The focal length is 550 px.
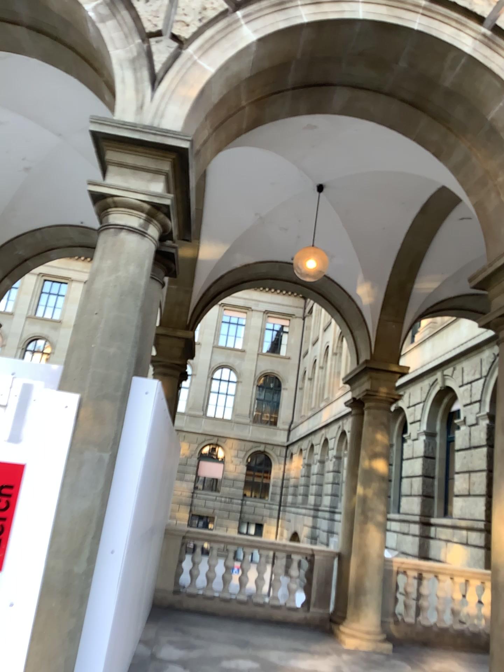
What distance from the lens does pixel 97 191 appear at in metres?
3.38

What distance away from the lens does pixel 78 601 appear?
2.90 m

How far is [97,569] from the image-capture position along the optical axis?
295cm

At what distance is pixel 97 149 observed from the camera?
11.4 ft

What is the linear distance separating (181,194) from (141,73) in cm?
81

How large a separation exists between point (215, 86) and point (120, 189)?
1.10 m

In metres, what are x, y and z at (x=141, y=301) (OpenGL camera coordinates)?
(-0.67, 0.17, -3.42)

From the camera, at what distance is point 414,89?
4406 millimetres

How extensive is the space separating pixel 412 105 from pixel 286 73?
3.54ft

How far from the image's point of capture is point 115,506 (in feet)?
10.4

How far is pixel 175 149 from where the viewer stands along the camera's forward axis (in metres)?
3.47

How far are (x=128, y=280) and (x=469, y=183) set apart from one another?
3098 mm

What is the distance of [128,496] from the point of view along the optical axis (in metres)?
3.25

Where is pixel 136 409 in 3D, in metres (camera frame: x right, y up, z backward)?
(-0.71, -0.50, -3.42)

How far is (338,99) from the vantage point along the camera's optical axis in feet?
15.5

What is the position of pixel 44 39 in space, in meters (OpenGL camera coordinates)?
(-1.67, 2.34, -4.48)

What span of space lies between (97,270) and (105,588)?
176 centimetres

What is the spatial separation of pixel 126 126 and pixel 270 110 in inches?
66.3
